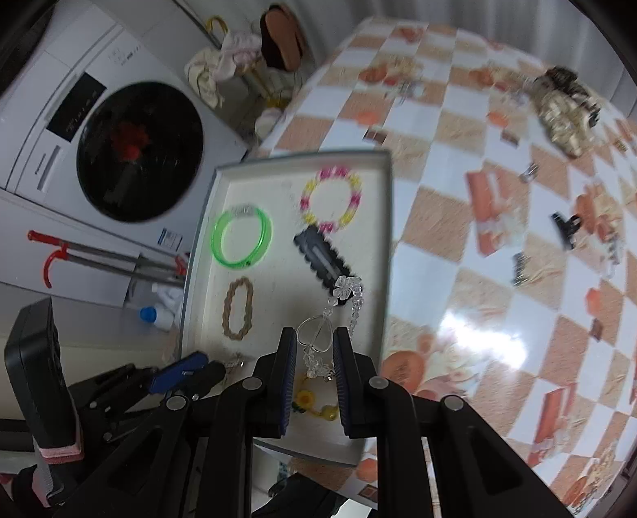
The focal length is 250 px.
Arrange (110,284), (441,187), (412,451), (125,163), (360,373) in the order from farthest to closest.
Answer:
(110,284)
(125,163)
(441,187)
(360,373)
(412,451)

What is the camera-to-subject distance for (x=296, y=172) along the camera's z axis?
0.272 meters

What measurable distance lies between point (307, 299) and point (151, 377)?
0.519 feet

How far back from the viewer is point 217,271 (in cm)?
27.8

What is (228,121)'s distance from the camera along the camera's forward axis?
109.5 centimetres

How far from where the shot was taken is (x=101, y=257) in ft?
1.603

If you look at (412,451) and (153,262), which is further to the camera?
(153,262)

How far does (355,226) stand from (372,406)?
0.623 feet

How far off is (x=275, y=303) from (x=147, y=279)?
0.619m

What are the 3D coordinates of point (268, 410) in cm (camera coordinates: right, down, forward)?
(-1.5, 4.5, 6.5)

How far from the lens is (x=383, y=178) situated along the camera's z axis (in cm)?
24.4

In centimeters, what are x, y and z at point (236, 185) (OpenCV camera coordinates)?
(-10.5, -9.7, 30.3)

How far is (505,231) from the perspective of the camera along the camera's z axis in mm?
197

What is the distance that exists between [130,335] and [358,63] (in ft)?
3.055

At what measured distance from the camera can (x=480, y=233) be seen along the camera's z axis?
0.206 meters

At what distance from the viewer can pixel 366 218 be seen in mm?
239

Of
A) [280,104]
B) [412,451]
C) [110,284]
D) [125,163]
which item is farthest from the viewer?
[280,104]

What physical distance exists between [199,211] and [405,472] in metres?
1.070

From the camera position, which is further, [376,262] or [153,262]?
[153,262]

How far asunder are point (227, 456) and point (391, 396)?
5.0 centimetres

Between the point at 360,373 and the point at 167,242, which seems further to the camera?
the point at 167,242

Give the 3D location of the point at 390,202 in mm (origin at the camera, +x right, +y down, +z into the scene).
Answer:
(69, -55, 231)

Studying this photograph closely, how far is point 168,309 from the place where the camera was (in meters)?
0.794
